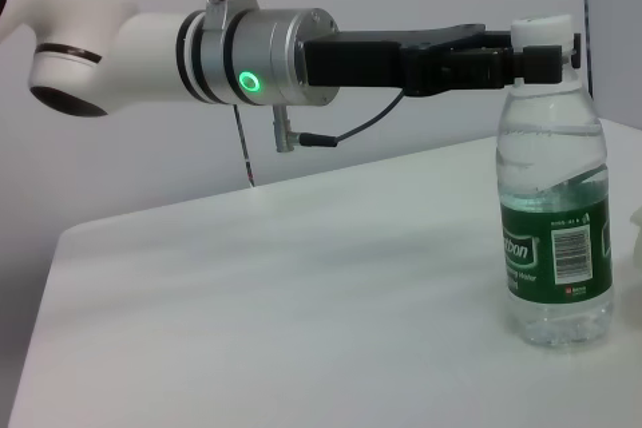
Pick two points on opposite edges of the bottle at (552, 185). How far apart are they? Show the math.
Real size ≈ 18.2 cm
Edge pixels: (545, 18), (560, 344)
Size in the image = √((560 - 545)² + (344 - 18)²) = 326 px
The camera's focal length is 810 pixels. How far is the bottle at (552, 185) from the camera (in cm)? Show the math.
Depth = focal length × real size / size in the image = 810 × 18.2 / 326 = 45.2 cm
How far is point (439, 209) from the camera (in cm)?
71.7
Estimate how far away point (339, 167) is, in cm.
89.3
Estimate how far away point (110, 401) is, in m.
0.47
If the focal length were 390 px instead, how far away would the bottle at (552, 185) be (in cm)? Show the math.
Depth = focal length × real size / size in the image = 390 × 18.2 / 326 = 21.8 cm
